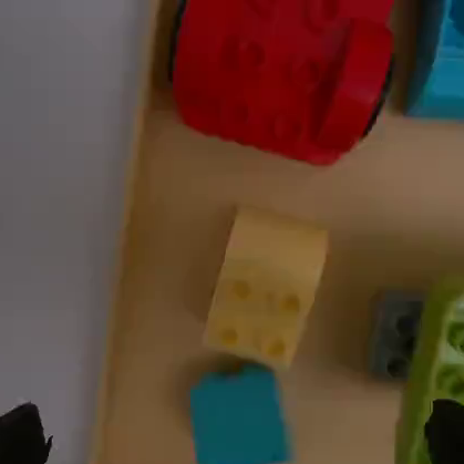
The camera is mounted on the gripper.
what's the side-to-side gap from the fingers to the pale yellow plastic block @ <276, 254>
(Unit: cm)
Should be 1.3 centimetres right.
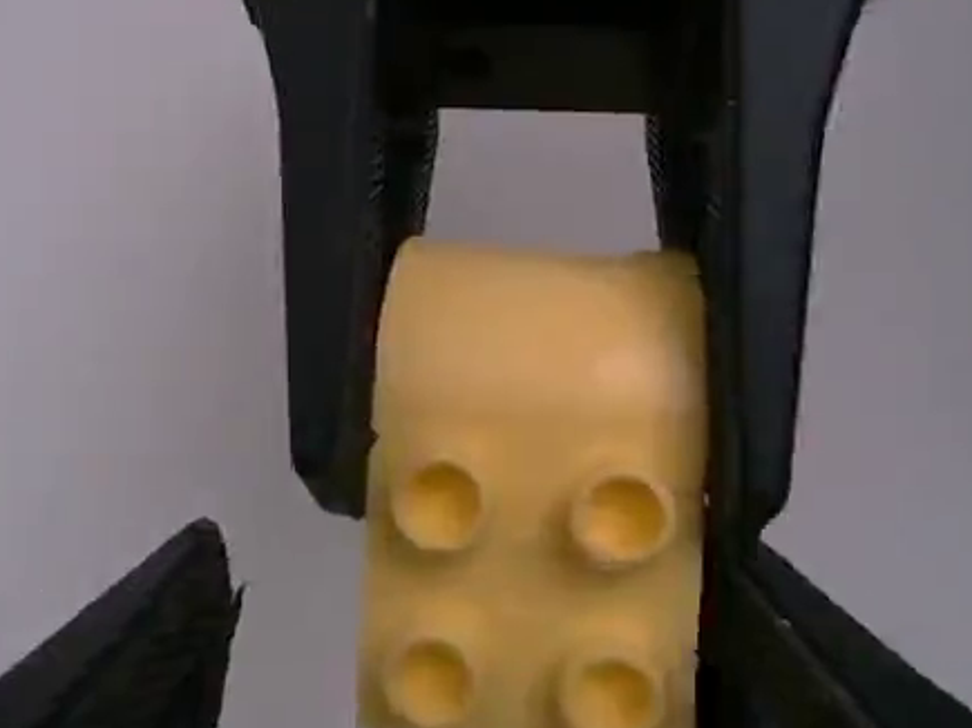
what's the side-to-side gap from the fingers to the block @ <537, 407>
(Unit: cm)
Should be 0.7 centimetres right.
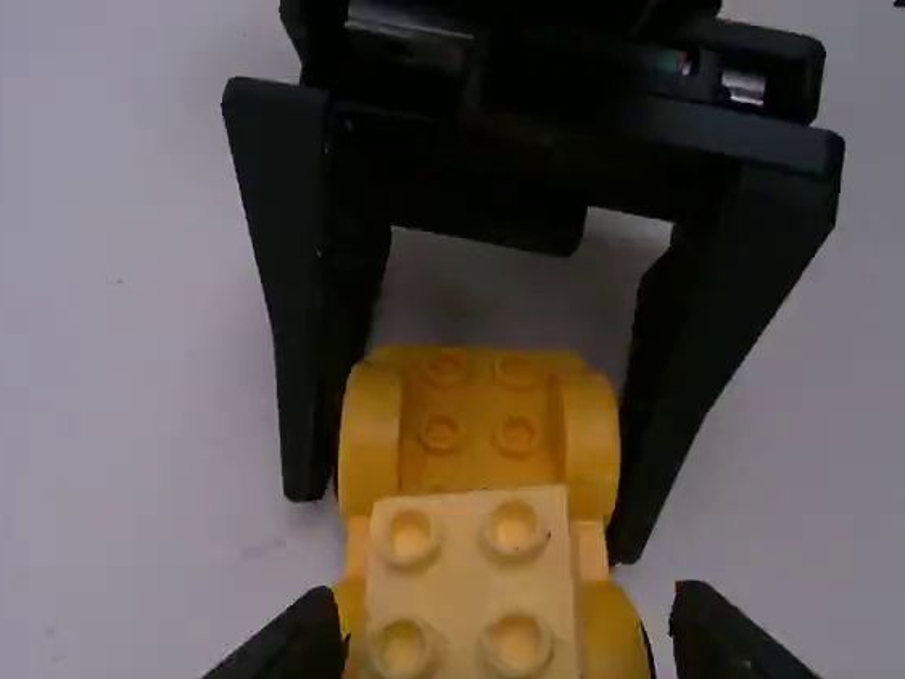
what's the side-to-side gap from the fingers to the pale yellow plastic block @ <466, 652>
(Unit: cm)
Should be 0.6 centimetres left.
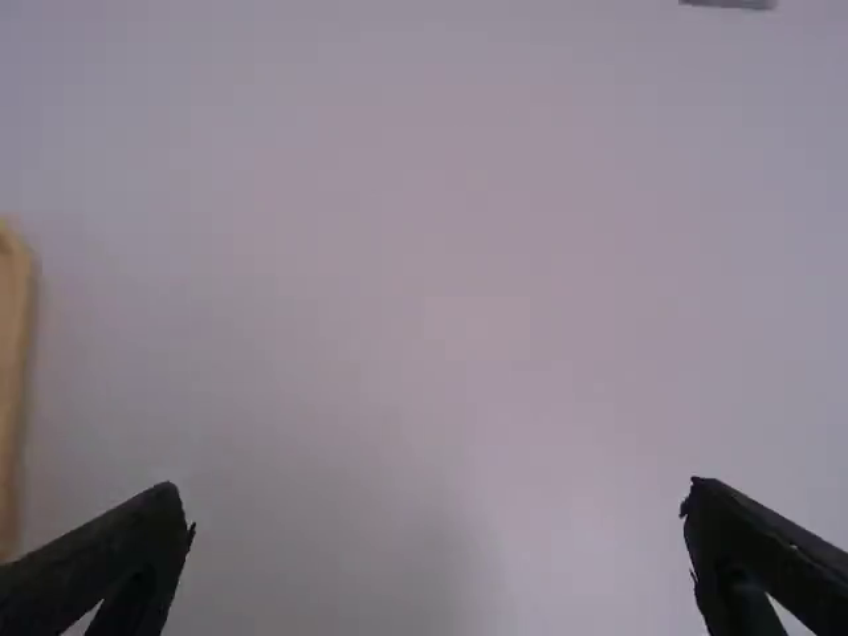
what's the side-to-side gap from the fingers to the pale yellow block @ <16, 264>
(Unit: cm)
Should be 13.8 centimetres left.
